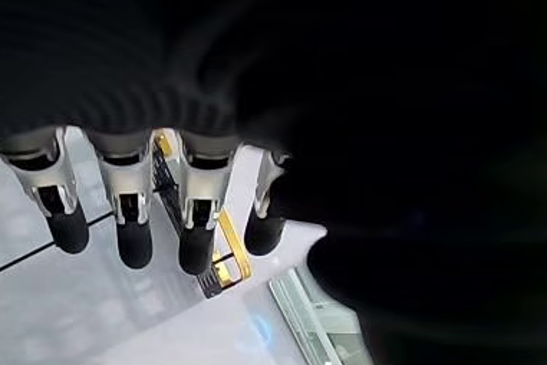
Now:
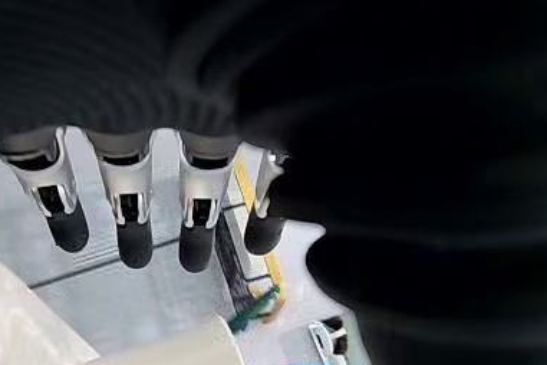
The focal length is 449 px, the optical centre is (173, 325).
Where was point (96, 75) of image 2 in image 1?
on the gripper
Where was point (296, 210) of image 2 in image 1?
on the gripper
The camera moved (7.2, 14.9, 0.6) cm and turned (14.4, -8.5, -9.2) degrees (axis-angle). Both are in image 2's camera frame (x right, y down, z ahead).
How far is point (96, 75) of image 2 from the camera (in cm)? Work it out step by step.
In image 1: it moves with the camera, so can't triangulate
Estimated depth ≈ 6.8 cm
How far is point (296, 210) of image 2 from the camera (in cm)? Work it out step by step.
In image 1: it moves with the camera, so can't triangulate
Estimated depth ≈ 7.2 cm
